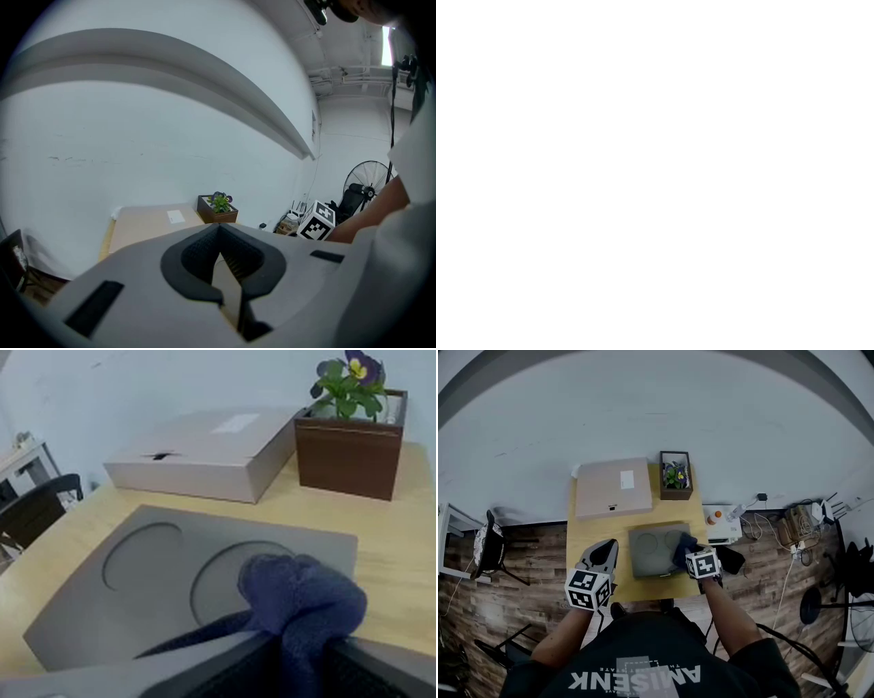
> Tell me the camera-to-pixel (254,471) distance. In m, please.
0.291
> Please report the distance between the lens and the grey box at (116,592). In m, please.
0.198
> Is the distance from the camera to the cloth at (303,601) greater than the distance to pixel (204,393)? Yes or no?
no
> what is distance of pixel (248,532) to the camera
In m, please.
0.198
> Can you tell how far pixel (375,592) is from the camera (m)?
0.164
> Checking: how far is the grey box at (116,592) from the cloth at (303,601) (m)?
0.160
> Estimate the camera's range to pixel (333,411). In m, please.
0.242
